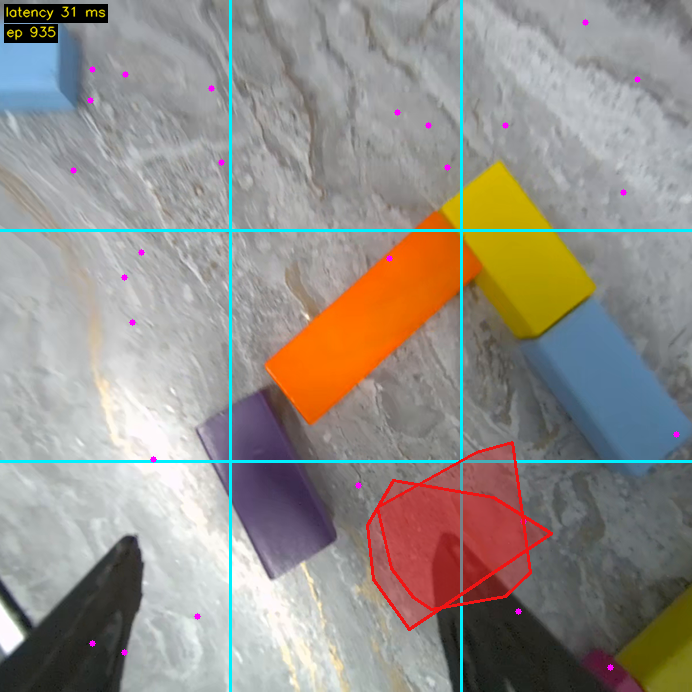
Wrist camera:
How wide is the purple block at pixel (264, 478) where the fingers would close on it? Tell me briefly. 29 millimetres
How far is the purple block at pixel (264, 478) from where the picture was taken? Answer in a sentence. The purple block at pixel (264, 478) sits about 147 millimetres away.
